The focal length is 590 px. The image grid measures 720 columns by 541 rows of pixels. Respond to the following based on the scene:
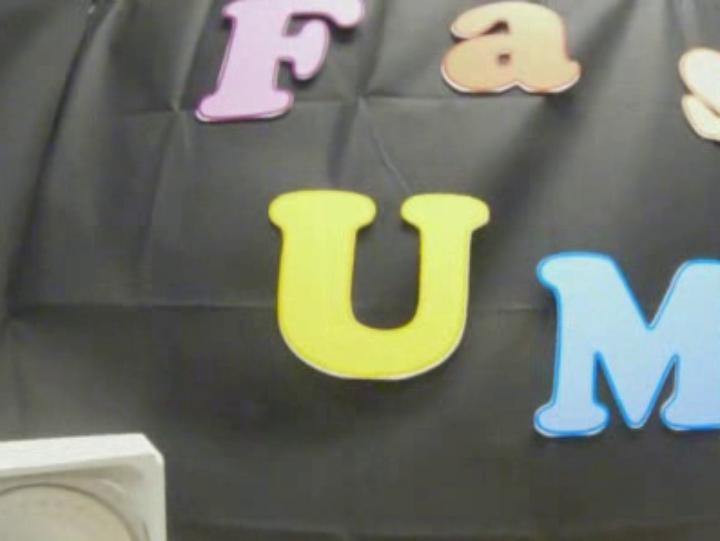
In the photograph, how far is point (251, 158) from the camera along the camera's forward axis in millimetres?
998

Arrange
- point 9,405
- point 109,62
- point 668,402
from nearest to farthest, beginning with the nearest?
point 668,402 < point 9,405 < point 109,62

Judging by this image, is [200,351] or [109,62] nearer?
[200,351]

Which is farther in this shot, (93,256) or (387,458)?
(93,256)

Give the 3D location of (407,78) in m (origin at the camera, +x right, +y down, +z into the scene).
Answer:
(0.072, -0.396, 0.998)

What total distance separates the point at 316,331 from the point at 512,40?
69.5 centimetres

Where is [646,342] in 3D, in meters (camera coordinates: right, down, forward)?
(0.458, 0.124, 0.838)

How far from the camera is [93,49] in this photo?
110.3 centimetres

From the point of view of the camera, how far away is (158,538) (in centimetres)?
47.5

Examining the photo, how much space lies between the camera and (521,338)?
875 mm

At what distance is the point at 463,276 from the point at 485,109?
1.122 feet

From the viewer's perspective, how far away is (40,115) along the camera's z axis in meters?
1.021

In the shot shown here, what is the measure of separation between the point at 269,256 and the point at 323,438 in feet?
1.134

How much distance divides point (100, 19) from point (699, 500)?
1641 millimetres

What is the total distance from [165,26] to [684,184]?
1088mm

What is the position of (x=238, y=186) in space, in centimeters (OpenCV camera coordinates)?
(-21.5, -16.9, 98.9)

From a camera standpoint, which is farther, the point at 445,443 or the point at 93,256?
the point at 93,256

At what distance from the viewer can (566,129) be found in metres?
0.935

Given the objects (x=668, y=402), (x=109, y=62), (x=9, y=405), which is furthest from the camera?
(x=109, y=62)

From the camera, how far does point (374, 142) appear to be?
978 mm

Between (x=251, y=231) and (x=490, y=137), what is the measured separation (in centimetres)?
44.2

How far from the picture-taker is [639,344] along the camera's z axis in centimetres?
84.0

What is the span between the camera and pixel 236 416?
90.9 centimetres
